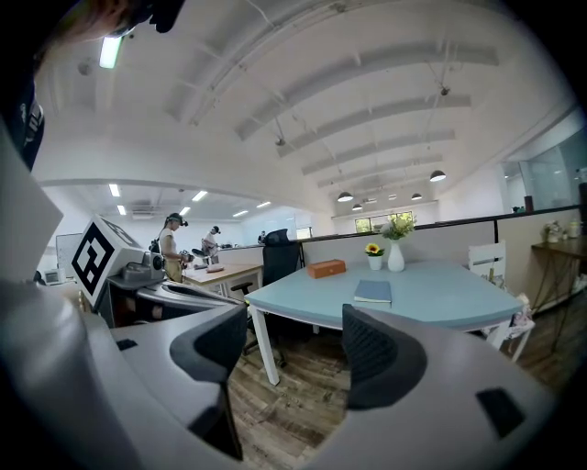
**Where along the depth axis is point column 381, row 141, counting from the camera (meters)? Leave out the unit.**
3.419

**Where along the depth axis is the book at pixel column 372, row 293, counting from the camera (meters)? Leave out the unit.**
0.517

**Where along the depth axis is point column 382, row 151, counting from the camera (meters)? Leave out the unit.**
3.527

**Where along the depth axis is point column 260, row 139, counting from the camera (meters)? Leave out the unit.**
2.990

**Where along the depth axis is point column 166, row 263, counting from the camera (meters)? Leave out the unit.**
1.257

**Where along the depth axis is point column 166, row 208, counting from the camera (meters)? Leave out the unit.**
4.207

